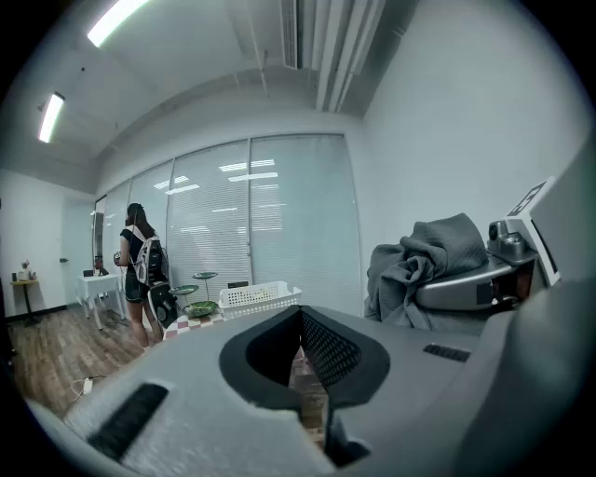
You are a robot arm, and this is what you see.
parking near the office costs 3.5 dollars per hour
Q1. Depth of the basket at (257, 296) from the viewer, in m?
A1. 0.7 meters

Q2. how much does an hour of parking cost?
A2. an hour of parking costs 3.5 dollars.

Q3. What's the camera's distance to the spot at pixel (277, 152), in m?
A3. 1.4 meters

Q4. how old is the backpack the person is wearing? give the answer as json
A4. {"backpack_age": null, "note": "can't tell from the photo"}

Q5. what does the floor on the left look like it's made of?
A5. wood or wood-look planks

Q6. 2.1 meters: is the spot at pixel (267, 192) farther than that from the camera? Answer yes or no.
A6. no

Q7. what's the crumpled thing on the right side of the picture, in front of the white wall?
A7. it's a bunched-up grey cloth.

